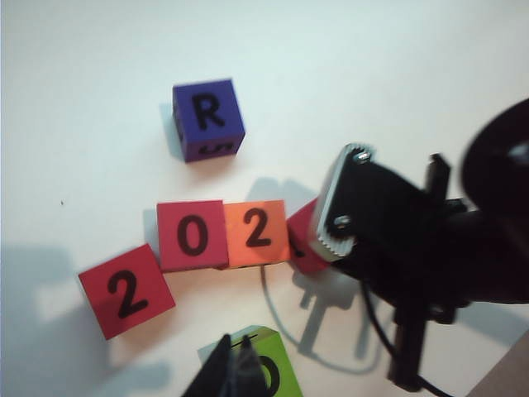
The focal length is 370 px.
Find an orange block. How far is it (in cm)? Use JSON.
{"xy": [256, 223], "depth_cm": 30.1}
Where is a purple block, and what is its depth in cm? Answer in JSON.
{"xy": [207, 113], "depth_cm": 31.0}
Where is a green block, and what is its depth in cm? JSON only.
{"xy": [282, 382], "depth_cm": 28.0}
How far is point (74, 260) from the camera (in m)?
0.308
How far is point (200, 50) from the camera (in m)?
0.376
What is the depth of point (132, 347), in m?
0.305
